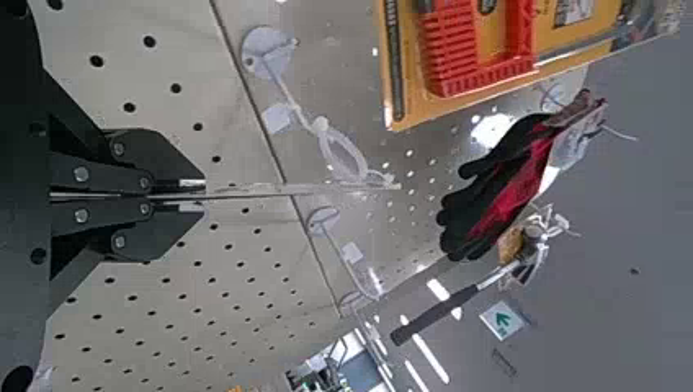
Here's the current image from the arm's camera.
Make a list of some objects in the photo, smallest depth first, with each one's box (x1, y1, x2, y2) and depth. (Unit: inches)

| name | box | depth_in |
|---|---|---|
| red plastic tool | [420, 0, 534, 98] | 7.4 |
| white suction cup hook | [242, 26, 297, 80] | 9.0 |
| black red glove | [436, 114, 564, 261] | 12.2 |
| white suction cup hook | [307, 206, 340, 237] | 13.8 |

